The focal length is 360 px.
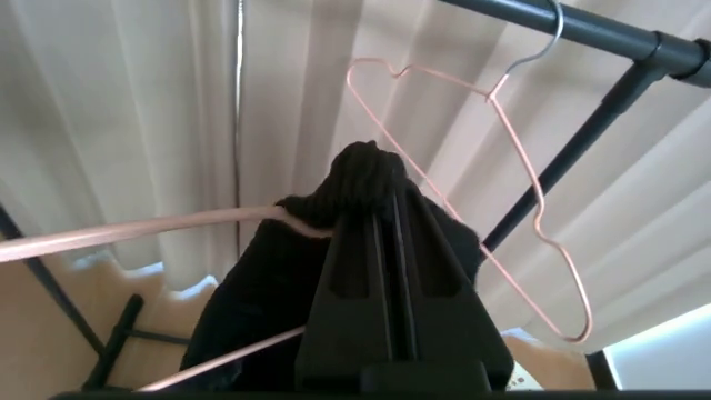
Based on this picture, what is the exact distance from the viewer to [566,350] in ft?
4.757

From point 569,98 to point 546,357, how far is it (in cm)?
120.4

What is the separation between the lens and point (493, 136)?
2.406 ft

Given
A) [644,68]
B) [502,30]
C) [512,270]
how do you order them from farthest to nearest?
1. [512,270]
2. [502,30]
3. [644,68]

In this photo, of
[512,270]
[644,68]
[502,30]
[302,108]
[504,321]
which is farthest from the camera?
[504,321]

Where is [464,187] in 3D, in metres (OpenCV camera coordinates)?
(0.270, -0.035, 0.855)

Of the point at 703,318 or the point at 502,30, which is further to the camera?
the point at 703,318

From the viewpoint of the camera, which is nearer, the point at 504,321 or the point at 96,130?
the point at 96,130

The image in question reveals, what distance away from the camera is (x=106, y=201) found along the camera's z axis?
3.155 ft

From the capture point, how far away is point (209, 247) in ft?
3.714

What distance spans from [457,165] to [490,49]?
0.889 feet

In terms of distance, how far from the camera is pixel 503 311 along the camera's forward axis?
4.104 ft

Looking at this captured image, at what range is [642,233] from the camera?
87.4 cm

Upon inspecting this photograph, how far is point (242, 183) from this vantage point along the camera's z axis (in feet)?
2.712

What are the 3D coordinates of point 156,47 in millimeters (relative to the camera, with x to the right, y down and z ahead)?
(-358, -283, 645)

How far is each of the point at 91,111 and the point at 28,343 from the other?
0.813m

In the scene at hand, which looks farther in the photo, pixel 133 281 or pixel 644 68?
pixel 133 281

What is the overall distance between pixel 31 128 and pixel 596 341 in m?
1.888

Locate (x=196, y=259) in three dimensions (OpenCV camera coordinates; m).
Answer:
(-0.515, 0.190, 1.175)

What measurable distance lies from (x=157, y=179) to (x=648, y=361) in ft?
5.383

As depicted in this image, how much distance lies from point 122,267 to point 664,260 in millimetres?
1650

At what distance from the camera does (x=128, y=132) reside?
2.567ft

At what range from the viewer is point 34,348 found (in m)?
1.055
